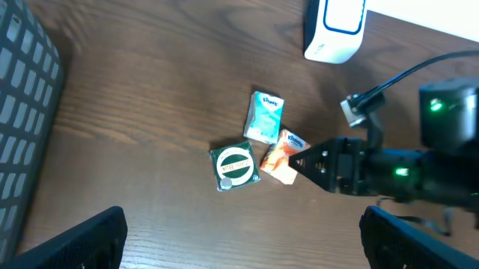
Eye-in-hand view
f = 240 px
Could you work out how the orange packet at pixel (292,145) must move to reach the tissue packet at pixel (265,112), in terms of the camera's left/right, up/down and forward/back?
Left 43 mm, up 51 mm, back 3 mm.
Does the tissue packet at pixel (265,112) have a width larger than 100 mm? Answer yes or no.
No.
